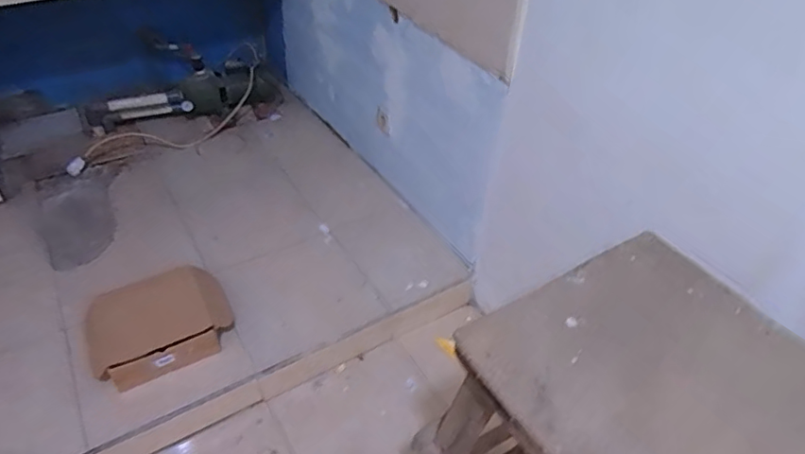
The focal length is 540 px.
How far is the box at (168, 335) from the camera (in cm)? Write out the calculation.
Edges: (87, 356), (228, 299)
Actual span ~ 40.5 cm
Span in pixels = sqrt((228 - 87)**2 + (356 - 299)**2) = 152 px
Depth = focal length * actual span / span in pixels = 540 * 40.5 / 152 = 143.9 cm
